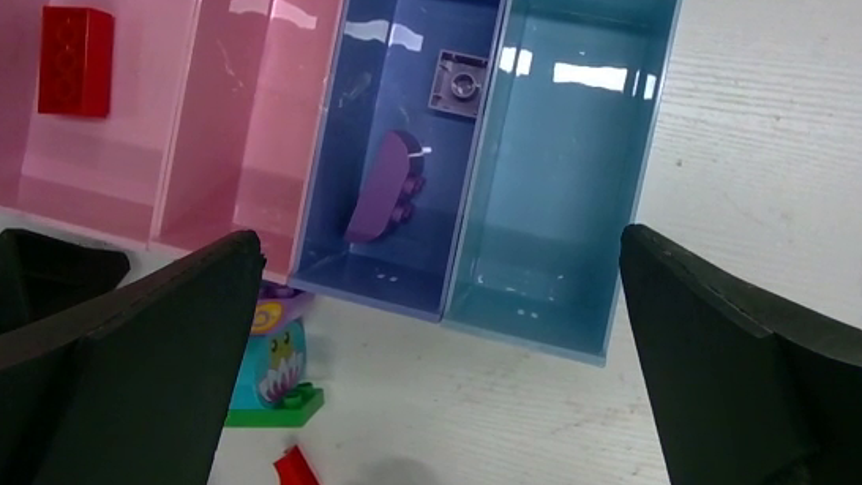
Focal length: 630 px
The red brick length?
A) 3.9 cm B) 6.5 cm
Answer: B)
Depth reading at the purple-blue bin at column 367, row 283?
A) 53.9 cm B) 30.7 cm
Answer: B)
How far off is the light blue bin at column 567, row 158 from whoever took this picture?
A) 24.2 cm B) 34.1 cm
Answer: B)
